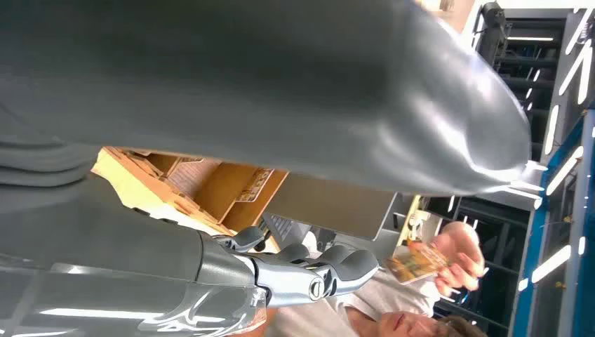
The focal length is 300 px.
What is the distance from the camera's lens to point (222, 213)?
13.58 inches

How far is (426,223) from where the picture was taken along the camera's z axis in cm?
291.5

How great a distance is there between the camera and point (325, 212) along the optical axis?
19.34 inches

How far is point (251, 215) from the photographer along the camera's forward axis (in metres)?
0.366
